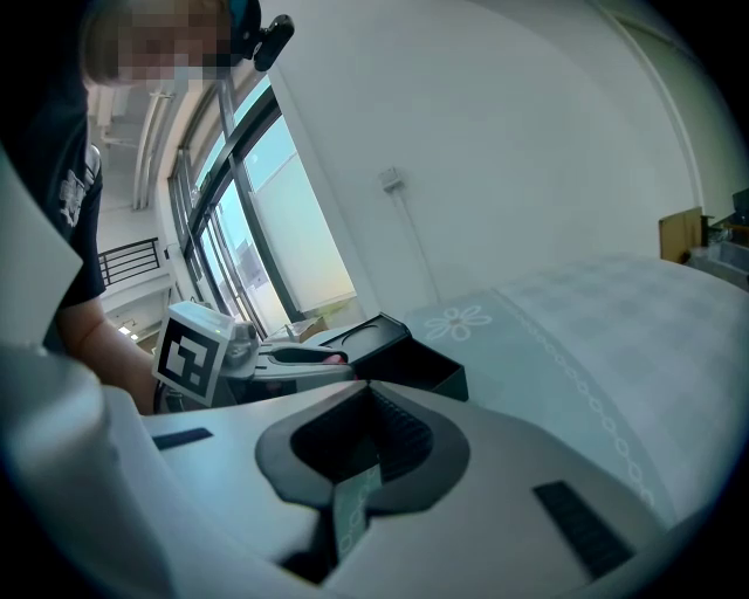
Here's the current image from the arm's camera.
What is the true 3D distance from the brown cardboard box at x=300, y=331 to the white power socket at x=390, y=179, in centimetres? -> 99.9
